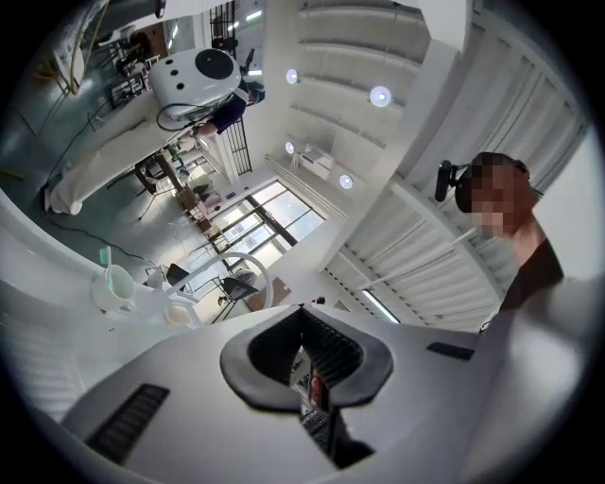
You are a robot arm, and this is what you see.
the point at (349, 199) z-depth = 572.5 cm.
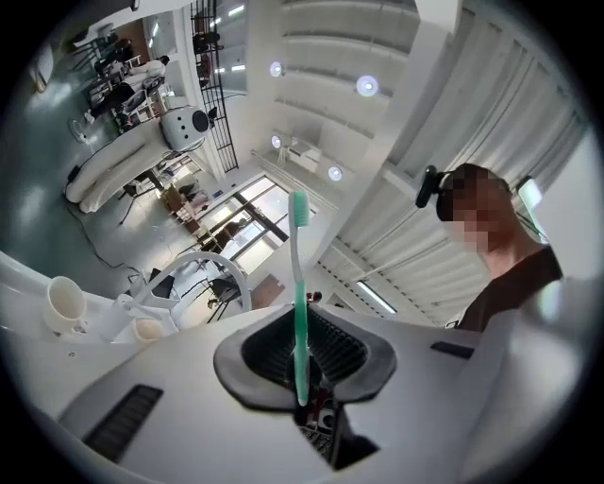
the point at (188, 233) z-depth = 443.8 cm.
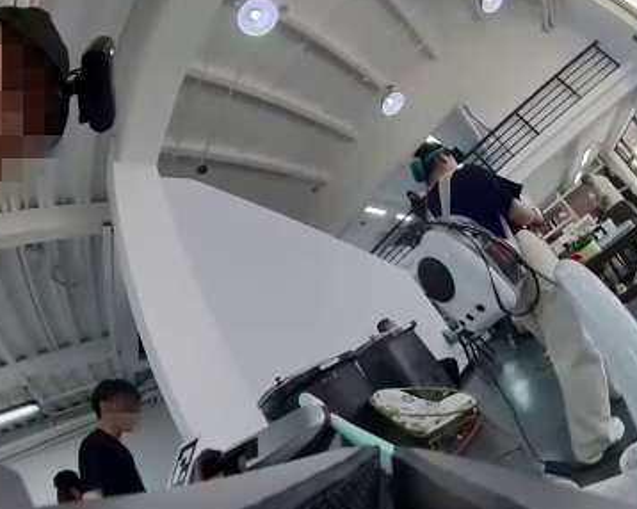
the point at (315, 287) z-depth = 280.6 cm.
